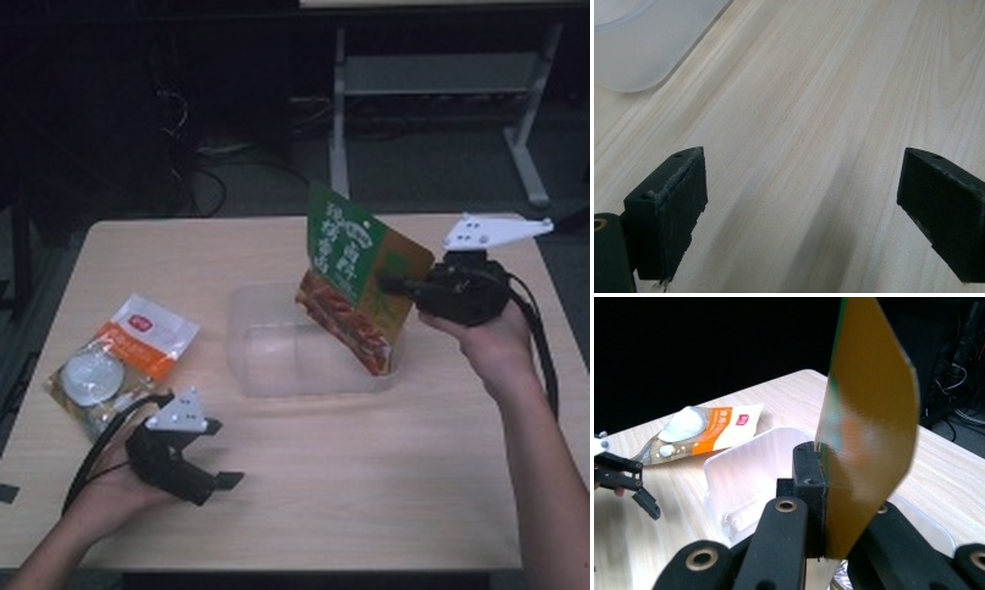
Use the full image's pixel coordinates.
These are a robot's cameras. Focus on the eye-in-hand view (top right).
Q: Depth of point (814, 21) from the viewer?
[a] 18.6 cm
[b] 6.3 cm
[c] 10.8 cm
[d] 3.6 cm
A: [a]
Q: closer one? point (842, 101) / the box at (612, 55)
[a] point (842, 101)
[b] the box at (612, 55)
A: [b]
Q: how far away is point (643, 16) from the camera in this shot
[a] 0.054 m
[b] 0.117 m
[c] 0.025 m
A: [b]
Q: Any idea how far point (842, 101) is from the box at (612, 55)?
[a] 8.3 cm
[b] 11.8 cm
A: [b]
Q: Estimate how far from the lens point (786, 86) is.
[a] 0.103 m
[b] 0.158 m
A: [b]
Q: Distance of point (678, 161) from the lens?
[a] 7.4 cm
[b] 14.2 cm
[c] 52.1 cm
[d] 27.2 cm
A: [a]
